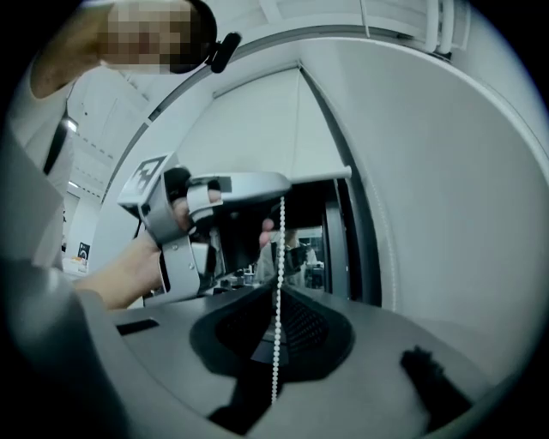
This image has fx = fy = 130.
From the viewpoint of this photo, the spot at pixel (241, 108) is 503 millimetres away.
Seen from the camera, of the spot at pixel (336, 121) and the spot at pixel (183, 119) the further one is the spot at pixel (183, 119).
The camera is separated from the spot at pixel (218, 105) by 688 millimetres.
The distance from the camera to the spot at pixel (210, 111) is 681 millimetres.
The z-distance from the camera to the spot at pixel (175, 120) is 540 millimetres.
